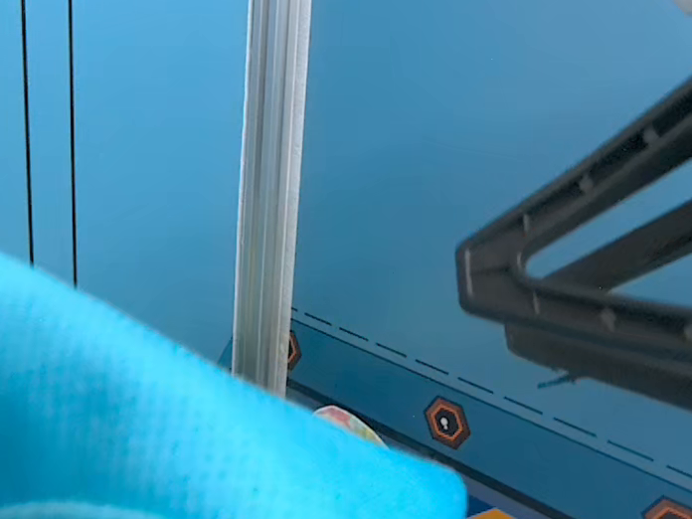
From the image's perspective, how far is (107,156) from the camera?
53.5 cm

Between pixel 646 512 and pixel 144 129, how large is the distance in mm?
493

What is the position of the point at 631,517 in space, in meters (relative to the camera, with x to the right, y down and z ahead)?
(0.227, 0.187, 0.543)

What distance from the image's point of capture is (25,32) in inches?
17.93

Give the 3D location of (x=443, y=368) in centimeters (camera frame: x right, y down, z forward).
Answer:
(9.0, 8.9, 61.9)

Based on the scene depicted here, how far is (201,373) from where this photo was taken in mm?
84

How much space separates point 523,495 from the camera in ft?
1.966

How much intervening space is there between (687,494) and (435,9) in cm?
40.3

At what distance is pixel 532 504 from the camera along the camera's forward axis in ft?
1.956

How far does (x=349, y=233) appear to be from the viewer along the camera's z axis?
64.7 cm

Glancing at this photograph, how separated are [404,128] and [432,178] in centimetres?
4.9

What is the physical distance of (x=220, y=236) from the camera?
667 mm

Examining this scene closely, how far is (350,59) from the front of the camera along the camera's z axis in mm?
601

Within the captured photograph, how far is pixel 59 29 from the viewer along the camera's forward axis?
1.548 ft

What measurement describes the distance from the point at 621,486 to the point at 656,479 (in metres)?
0.029

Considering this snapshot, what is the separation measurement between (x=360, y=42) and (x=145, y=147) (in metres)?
0.207

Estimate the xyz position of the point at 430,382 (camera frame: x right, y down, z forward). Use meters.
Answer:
(0.079, 0.103, 0.631)
